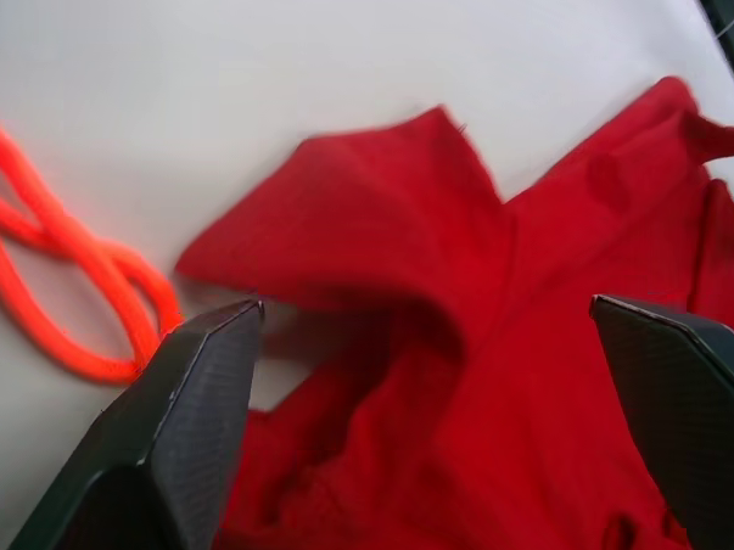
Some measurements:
How far from the point at (220, 386) is the point at (560, 203) (cm)? 17.3 centimeters
Is it the case that the point at (255, 151) lies farther from the camera than the point at (560, 203)? Reply YES or NO. NO
Does the camera see the point at (199, 517) from a shorter distance than the point at (219, 312)? Reply YES or NO. YES
Would the orange drawstring near (71, 287) be farther from the viewpoint than the point at (220, 386)? Reply YES or NO. YES
When you look at this photo, can you tell me which of the two, the point at (343, 192) or the point at (169, 365), is positioned farther away from the camera that took it? the point at (343, 192)
